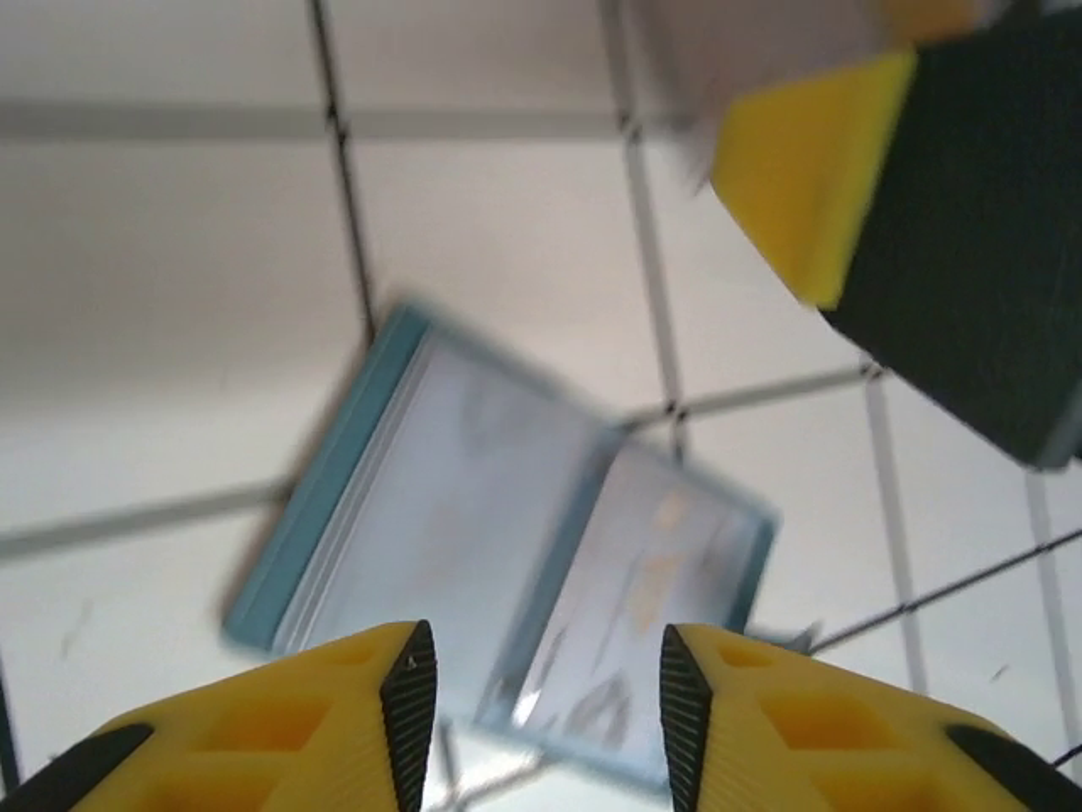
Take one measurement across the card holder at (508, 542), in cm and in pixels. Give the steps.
Real size ≈ 10.3 cm
Edges: (441, 716), (602, 417)
Size in the image = sqrt((602 - 441)^2 + (716 - 417)^2) = 340 px
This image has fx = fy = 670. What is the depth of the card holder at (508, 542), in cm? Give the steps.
Depth = focal length * real size / size in the image = 670 * 10.3 / 340 = 20.3 cm
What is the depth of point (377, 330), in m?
0.193
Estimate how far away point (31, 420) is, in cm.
15.8
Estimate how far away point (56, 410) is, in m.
0.160
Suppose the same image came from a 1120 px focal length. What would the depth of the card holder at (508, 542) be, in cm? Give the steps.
Depth = focal length * real size / size in the image = 1120 * 10.3 / 340 = 33.9 cm
